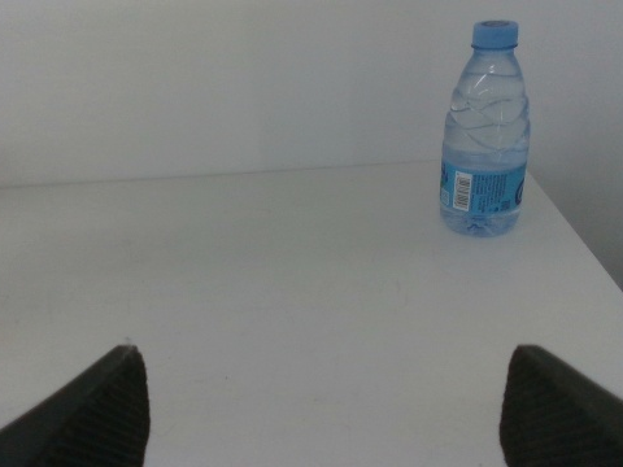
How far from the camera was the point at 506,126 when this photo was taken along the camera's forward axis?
17.27 inches

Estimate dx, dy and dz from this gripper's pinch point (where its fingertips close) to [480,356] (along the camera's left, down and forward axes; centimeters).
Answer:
(-10.3, 4.5, 25.3)

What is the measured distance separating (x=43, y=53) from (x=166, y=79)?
121 millimetres

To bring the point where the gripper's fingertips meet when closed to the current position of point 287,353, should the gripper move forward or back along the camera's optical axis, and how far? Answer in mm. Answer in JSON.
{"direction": "forward", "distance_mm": 263}

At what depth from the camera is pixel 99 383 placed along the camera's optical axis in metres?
0.096

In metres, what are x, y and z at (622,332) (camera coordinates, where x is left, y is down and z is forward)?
(-0.198, 0.063, 0.383)

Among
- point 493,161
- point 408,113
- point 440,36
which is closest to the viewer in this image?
point 493,161

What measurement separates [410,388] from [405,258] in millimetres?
142

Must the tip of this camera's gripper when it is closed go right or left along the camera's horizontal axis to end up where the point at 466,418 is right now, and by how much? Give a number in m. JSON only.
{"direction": "right", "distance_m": 0.082}

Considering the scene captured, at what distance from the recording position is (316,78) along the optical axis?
58.8cm

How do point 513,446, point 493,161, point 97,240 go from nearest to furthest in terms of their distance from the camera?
point 513,446 → point 493,161 → point 97,240

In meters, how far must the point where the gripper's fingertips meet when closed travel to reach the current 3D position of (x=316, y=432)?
0.221

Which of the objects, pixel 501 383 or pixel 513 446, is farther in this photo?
pixel 501 383

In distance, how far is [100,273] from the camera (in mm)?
473

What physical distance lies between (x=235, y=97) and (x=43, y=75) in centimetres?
19.3

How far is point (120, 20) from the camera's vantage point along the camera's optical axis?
1.824ft

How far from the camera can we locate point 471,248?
0.480m

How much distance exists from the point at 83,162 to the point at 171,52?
164mm

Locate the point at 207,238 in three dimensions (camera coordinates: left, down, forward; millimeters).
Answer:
(92, 4, 513)

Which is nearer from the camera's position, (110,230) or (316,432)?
(316,432)

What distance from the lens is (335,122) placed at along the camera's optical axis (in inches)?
24.15

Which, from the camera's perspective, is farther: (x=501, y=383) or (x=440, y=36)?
(x=440, y=36)

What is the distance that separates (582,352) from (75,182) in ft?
1.728

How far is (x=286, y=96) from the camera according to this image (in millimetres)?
598

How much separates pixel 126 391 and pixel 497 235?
42.8cm

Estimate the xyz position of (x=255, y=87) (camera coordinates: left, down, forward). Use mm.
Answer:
(57, -148, 593)

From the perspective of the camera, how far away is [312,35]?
565mm
